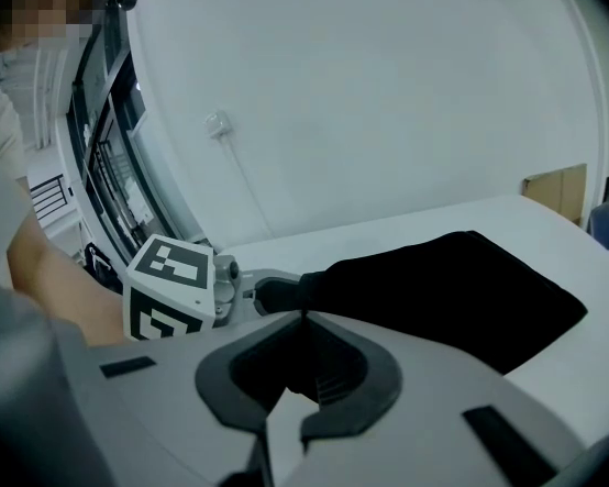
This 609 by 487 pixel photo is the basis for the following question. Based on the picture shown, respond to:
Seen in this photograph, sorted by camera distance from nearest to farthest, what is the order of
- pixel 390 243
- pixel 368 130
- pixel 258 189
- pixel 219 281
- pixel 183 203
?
pixel 219 281, pixel 390 243, pixel 368 130, pixel 258 189, pixel 183 203

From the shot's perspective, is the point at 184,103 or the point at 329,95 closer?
the point at 329,95

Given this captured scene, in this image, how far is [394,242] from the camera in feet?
1.14

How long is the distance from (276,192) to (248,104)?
0.34 m

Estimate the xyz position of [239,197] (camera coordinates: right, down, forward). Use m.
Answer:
(-0.277, -0.193, 0.659)

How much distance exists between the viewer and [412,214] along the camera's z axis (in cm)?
40.5

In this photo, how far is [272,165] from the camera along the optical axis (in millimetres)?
553

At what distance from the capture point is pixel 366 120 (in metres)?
0.40

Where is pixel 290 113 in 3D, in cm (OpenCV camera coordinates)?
(-4.6, -41.4, 44.3)

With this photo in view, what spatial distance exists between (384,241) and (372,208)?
216mm

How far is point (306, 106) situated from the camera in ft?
1.38

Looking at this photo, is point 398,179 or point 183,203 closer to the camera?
point 398,179

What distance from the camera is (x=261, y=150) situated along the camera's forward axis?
1.747 feet

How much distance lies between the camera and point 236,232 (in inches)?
29.88

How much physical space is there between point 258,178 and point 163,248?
54.3cm

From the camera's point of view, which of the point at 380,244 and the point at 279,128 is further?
the point at 279,128

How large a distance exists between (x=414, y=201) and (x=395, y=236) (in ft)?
0.78

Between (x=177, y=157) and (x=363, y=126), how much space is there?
2.624 feet

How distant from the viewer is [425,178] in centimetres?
44.2

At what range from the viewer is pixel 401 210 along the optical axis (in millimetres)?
514

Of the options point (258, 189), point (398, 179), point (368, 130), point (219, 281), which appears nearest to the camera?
point (219, 281)

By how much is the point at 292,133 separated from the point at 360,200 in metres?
0.32

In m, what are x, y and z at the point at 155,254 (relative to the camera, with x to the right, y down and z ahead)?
(-0.115, 0.010, 0.104)
